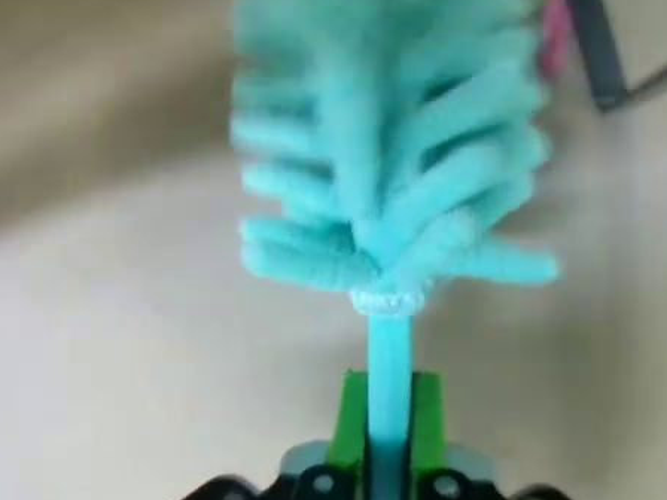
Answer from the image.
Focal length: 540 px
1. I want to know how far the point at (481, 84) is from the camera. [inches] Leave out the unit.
3.9
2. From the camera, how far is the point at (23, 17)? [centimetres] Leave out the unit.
21.7
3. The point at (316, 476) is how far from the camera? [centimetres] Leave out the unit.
9.9
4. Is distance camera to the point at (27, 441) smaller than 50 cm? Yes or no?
yes
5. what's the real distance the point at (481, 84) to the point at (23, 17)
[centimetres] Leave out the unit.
23.3
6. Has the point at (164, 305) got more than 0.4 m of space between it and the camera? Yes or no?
no
